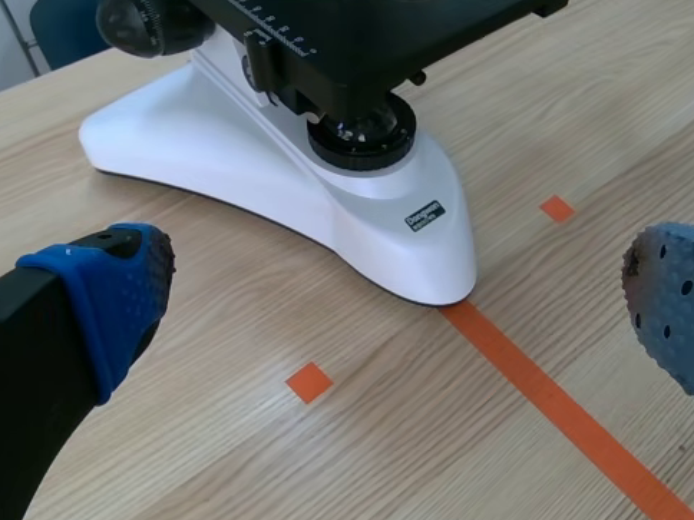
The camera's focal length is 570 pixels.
1. 20cm — is point (377,244) closer than that to the camera?
no
2. I want to know how far point (205,466) is from the camera. I need it in cm. Number only.
30.1
3. Tell which is farther away: point (625,62) or point (438,429).
point (625,62)
4. Estimate the distance from the camera to point (49,50). I need it in cm. Number only.
107.9
5. When you look at this photo, can you tell me which of the two, point (449,23) or point (218,490), is positioned farther away from the camera that took it?
point (218,490)
